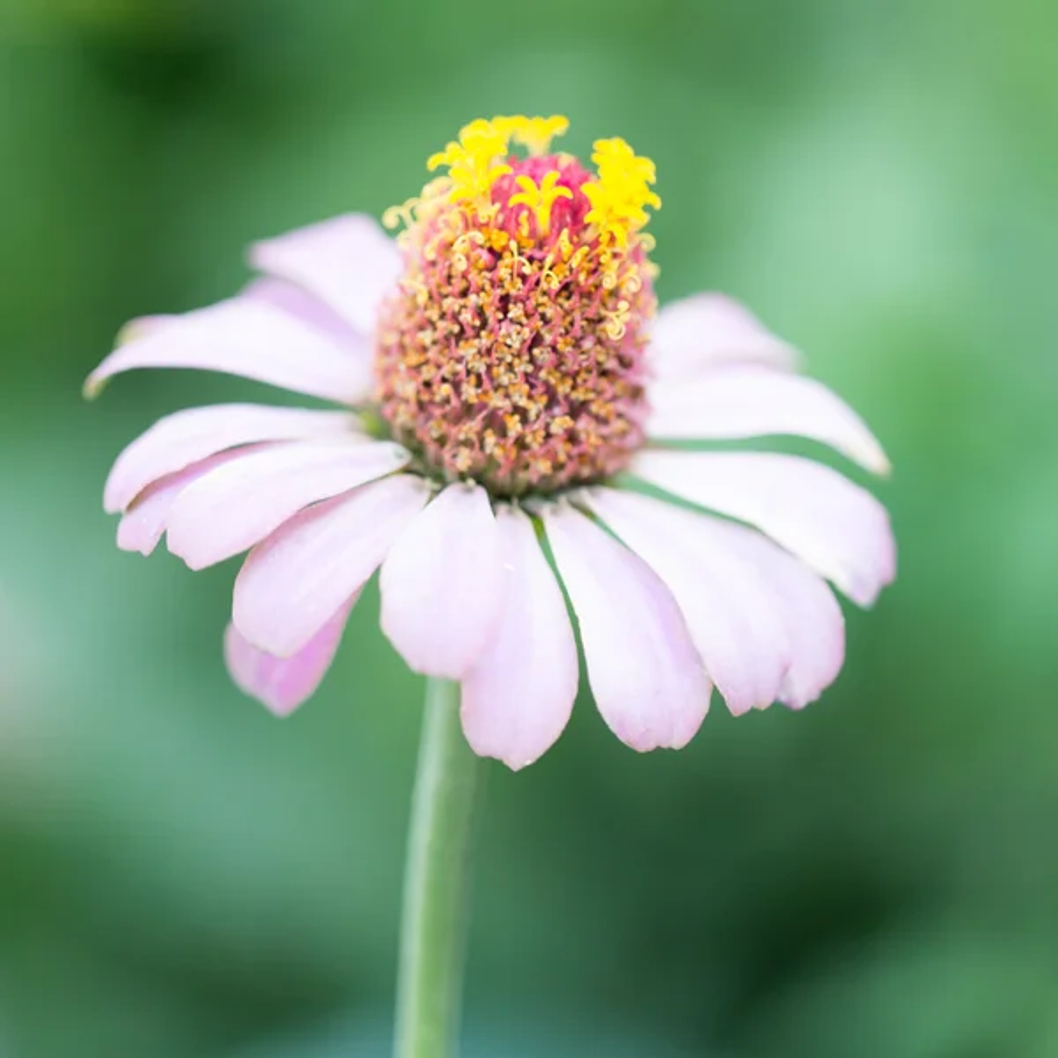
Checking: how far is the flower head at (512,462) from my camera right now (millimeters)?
151
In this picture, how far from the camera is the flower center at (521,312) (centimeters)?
15.2
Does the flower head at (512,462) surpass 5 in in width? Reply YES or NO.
NO
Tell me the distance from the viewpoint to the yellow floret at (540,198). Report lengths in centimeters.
15.3
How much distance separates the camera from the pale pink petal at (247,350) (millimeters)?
157
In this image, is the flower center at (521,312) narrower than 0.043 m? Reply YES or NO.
YES
